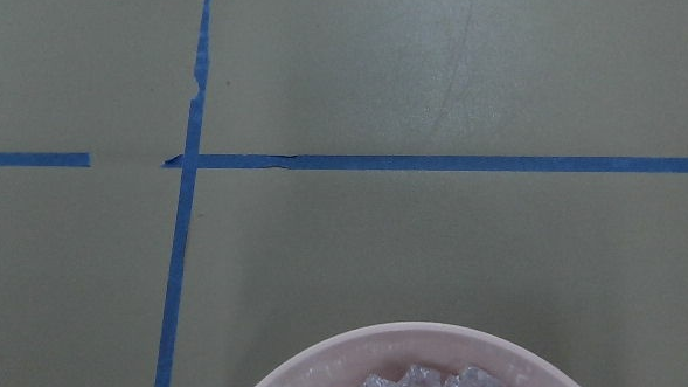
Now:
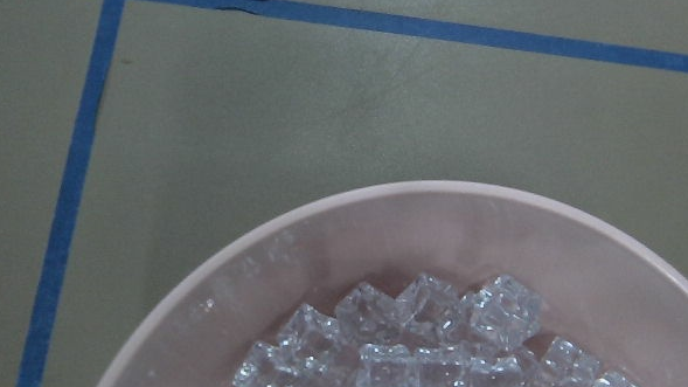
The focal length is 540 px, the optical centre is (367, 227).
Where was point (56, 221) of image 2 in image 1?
[163, 336]
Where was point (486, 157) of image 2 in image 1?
[468, 260]
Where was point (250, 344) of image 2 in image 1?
out of view
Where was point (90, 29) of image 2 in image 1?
[175, 195]
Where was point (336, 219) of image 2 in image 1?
[336, 348]
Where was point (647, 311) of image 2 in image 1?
out of view
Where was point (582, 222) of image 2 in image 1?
[496, 343]
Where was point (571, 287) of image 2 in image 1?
[512, 376]
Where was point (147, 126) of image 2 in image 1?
[218, 262]
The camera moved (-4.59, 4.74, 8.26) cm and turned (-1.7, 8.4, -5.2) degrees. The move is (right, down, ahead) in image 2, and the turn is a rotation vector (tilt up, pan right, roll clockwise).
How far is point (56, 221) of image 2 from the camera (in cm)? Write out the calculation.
Match in image 1: (163, 336)
Lens distortion: small
Without the rotation = (163, 336) rotated by (1.7, -8.4, 5.2) degrees = (59, 303)
Disparity in y = 303 - 221 = 82 px
Pixels from centre = 303 - 227 = 76 px
Depth = (focal length * move down - pixels from centre * move ahead) / disparity = (540 * 4.74 - 76 * 8.26) / 82 = (2559.6 - 627.76) / 82 = 1931.84 / 82 = 23.6 cm
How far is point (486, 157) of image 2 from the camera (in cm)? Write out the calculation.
Match in image 1: (468, 260)
Lens distortion: small
Without the rotation = (468, 260) rotated by (1.7, -8.4, 5.2) degrees = (385, 249)
Disparity in x = 385 - 486 = -101 px
Pixels from centre = 385 - 367 = 18 px
Depth = (focal length * move right - pixels from centre * move ahead) / disparity = (540 * (-4.59) - 18 * 8.26) / (-101) = (-2478.6 - 148.68) / (-101) = -2627.28 / (-101) = 26.0 cm
